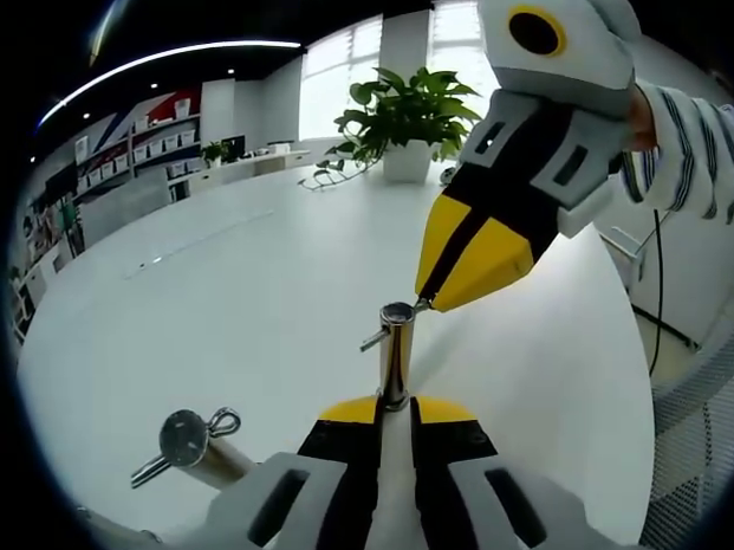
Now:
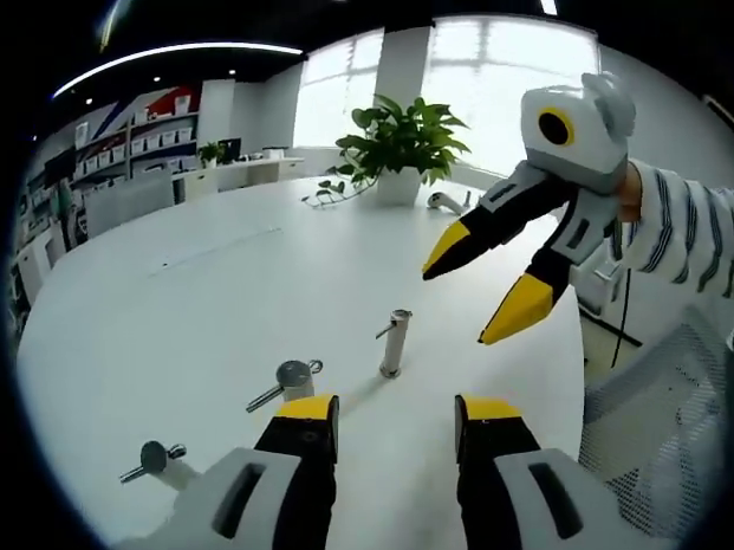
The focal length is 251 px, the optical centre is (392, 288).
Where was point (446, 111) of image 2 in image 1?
[452, 79]
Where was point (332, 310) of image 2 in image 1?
[317, 304]
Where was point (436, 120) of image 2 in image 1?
[443, 90]
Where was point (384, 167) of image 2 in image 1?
[389, 141]
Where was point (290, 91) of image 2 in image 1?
[291, 85]
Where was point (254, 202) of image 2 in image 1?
[250, 191]
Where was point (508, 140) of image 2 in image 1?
hidden
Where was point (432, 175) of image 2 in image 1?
[442, 150]
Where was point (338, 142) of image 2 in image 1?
[337, 121]
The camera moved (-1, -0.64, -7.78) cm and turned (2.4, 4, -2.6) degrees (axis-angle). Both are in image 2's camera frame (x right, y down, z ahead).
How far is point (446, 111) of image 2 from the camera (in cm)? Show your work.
In image 1: (452, 79)
Lens distortion: too large to triangulate
Depth by eye: about 58.0 cm
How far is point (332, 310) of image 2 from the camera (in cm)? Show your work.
In image 1: (317, 304)
Lens distortion: small
Corrected for the turn = (317, 304) rotated by (-2.4, -4, 2.6) degrees = (296, 311)
Disparity in x = 296 - 332 = -36 px
Pixels from centre = 296 - 392 = -96 px
Depth = (focal length * move right - pixels from centre * move ahead) / disparity = (251 * (-1) - (-96) * (-7.78)) / (-36) = (-251 - 746.88) / (-36) = -997.88 / (-36) = 27.7 cm
